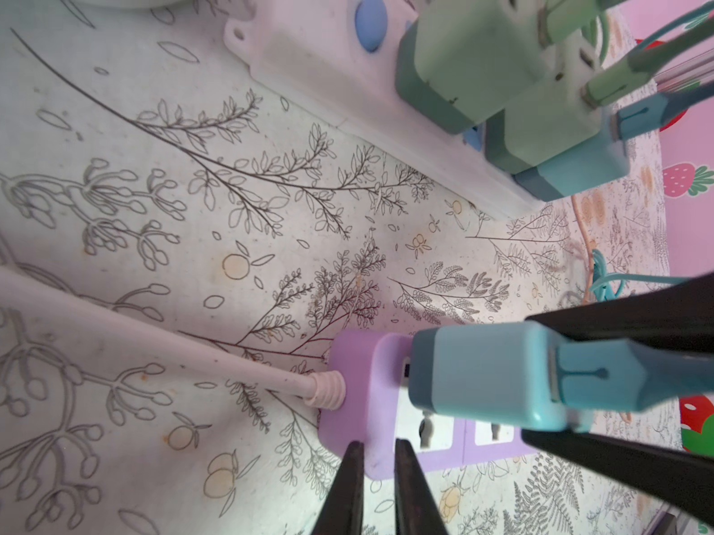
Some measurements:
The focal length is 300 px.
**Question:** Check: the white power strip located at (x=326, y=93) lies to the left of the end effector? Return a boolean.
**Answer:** true

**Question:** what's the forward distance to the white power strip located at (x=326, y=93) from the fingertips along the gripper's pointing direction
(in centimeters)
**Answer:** 7.0 cm.

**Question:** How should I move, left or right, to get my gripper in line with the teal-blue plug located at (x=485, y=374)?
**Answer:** Right!

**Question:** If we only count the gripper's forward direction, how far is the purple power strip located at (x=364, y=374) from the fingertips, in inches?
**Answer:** 0.6 in ahead.

